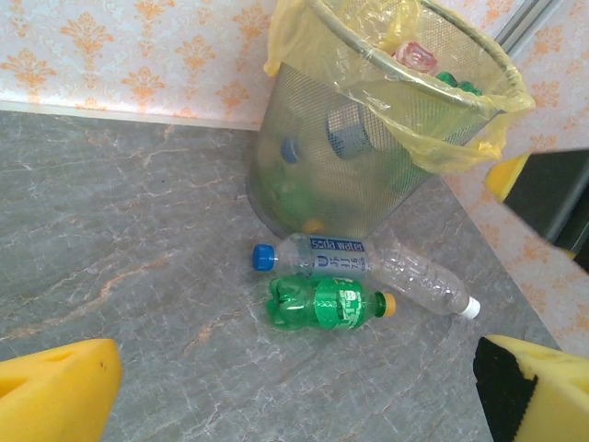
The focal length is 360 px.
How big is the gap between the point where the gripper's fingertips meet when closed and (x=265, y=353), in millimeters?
328

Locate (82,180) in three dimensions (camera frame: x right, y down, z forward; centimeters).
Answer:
(-25.9, -5.1, 44.8)

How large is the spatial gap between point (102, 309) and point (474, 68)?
1.675 feet

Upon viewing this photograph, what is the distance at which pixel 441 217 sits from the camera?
68.0 cm

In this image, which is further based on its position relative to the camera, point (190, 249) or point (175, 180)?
point (175, 180)

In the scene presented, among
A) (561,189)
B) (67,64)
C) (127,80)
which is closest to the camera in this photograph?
(561,189)

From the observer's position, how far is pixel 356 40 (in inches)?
11.50

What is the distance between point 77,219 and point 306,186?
26.7 cm

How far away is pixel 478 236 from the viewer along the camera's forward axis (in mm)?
689

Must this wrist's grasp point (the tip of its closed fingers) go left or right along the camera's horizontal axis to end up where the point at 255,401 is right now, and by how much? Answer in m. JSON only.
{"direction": "left", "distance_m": 0.036}

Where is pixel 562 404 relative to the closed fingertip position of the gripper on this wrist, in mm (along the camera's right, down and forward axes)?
(46, -3, -31)

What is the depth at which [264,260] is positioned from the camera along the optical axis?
42.8 cm

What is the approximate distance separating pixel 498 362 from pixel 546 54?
76.9 centimetres

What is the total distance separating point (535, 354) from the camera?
0.078 meters

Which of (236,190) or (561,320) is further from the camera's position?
(561,320)

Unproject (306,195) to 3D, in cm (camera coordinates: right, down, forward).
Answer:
(2.0, -3.2, 43.7)

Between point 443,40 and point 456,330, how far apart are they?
40.1 centimetres

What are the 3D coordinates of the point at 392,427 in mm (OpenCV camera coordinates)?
(114, 230, 401)

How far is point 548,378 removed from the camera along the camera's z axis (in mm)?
67

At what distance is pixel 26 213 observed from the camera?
1.305 ft

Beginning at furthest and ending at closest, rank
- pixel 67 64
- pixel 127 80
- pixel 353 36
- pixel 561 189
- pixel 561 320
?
pixel 561 320
pixel 127 80
pixel 67 64
pixel 353 36
pixel 561 189

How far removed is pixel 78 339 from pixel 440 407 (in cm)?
41.3

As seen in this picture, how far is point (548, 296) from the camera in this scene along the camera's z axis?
0.654 metres

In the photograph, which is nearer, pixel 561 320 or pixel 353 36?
pixel 353 36

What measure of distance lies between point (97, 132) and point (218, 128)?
7.22 inches

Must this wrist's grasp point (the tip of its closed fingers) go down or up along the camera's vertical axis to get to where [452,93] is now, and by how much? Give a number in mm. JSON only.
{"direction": "up", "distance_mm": 140}

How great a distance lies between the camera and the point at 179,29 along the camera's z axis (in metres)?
0.502
